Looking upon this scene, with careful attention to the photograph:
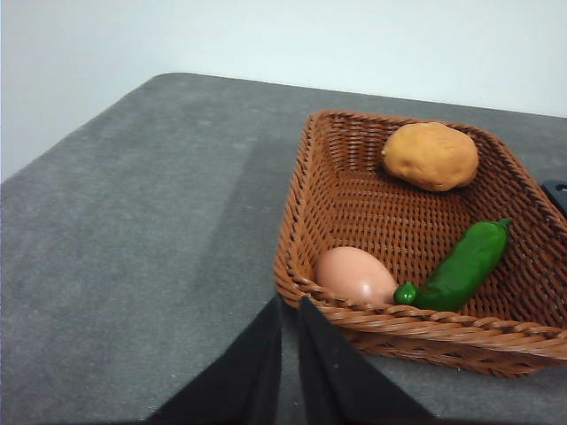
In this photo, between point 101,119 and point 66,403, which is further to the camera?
point 101,119

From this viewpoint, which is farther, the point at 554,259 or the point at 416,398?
the point at 554,259

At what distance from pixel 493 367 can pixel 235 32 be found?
616mm

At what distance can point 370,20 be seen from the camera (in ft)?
2.098

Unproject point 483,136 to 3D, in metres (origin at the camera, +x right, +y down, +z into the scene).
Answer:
(0.196, -0.077, 0.410)

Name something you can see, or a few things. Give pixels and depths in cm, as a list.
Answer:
- egg [356,275]: 23.8 cm
- brown wicker basket [354,198]: 38.4 cm

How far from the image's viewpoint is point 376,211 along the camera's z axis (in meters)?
0.369

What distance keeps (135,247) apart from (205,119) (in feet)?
0.909

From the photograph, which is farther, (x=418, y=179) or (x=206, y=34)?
(x=206, y=34)

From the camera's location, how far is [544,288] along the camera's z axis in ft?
0.856

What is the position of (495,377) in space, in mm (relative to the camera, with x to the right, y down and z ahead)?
(124, 99, 243)

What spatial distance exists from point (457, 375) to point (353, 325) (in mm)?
93

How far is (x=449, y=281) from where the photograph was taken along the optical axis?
0.839 feet

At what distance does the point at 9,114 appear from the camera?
30.32 inches

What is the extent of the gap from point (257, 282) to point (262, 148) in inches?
9.13

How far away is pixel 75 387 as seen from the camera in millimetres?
215

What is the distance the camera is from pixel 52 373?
8.66 inches

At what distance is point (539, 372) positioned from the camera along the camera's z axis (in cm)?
25.0
